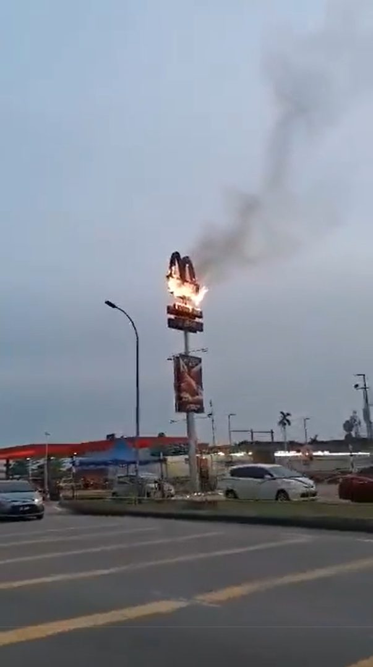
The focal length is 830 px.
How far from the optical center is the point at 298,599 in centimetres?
1059

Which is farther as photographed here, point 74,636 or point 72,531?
point 72,531

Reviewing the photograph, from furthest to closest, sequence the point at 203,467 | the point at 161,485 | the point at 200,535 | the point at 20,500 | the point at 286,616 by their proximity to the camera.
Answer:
1. the point at 203,467
2. the point at 161,485
3. the point at 20,500
4. the point at 200,535
5. the point at 286,616

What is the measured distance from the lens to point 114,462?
55781mm

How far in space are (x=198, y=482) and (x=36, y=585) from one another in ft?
97.4

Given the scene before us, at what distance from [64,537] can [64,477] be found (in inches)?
1751

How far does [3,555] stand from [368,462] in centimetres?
5078

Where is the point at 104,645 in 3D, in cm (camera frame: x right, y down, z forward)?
(-80, 304, 806)

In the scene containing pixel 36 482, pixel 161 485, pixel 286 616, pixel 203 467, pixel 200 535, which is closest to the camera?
pixel 286 616

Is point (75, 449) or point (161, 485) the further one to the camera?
point (75, 449)

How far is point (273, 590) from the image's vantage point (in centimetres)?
1135

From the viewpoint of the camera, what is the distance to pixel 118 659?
7512mm

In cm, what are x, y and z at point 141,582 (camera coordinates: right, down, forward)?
(-68, 376, 1252)

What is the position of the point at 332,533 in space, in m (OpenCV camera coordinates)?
(3.69, 5.07, 20.95)

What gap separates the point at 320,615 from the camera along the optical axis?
9.47 meters

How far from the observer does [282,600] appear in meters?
10.5

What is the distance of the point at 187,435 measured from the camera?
40875 millimetres

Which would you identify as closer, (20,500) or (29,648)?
(29,648)

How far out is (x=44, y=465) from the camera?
60844mm

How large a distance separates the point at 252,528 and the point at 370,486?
1003 centimetres

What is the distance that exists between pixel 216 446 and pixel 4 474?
62.2 ft

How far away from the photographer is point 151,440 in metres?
72.3

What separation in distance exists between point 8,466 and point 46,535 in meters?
43.5
